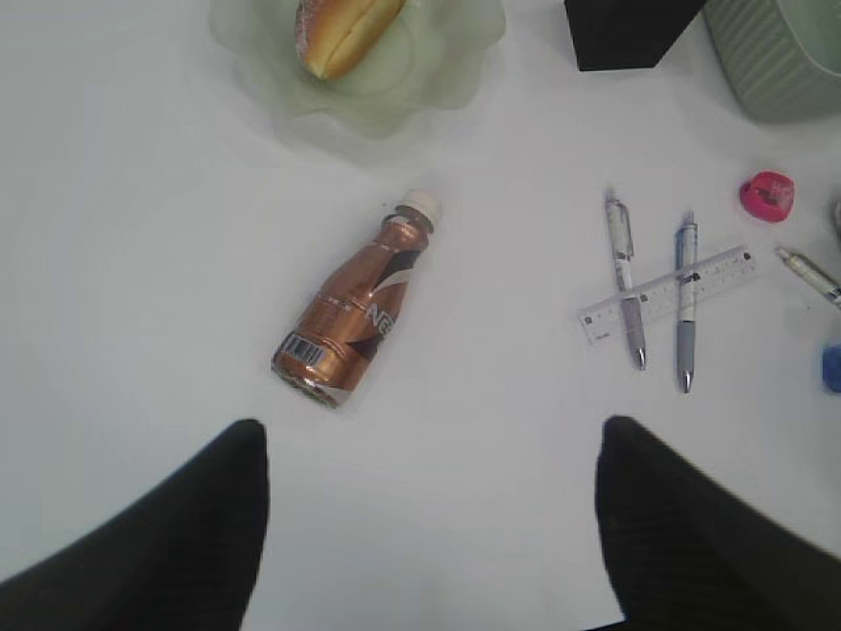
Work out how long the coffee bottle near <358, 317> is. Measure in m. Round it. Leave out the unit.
0.16
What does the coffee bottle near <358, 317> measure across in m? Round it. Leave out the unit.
0.05
